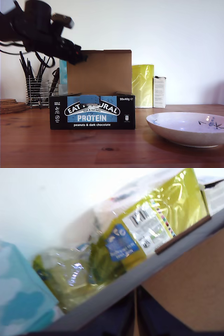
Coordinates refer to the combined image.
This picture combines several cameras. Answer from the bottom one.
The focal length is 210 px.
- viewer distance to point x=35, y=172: 16.7 inches
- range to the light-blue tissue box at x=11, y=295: 12.9 inches
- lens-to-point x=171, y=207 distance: 15.4 inches
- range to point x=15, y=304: 13.1 inches
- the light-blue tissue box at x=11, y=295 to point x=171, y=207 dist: 12.3 inches
